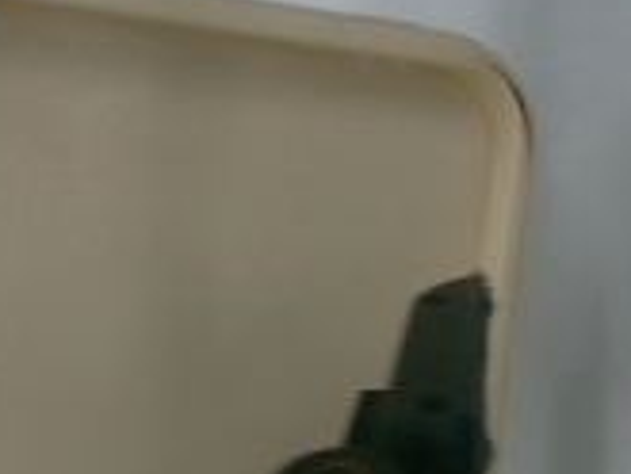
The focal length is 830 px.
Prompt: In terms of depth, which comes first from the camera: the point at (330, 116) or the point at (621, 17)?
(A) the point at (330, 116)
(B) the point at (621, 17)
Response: A

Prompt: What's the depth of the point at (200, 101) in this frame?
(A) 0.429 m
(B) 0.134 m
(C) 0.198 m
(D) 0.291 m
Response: B

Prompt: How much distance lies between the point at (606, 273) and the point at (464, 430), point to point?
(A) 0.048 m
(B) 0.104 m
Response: B

